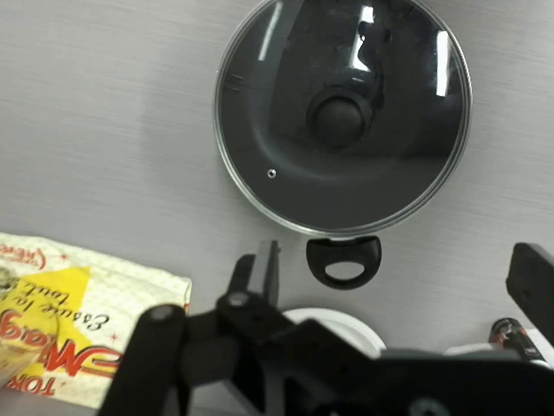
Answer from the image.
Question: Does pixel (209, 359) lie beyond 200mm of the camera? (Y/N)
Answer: N

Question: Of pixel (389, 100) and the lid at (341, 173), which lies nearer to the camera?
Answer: Pixel (389, 100)

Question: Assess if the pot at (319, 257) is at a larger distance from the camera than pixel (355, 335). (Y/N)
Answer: N

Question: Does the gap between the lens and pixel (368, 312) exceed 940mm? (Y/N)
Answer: N

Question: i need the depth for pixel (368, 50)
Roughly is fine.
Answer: 388mm

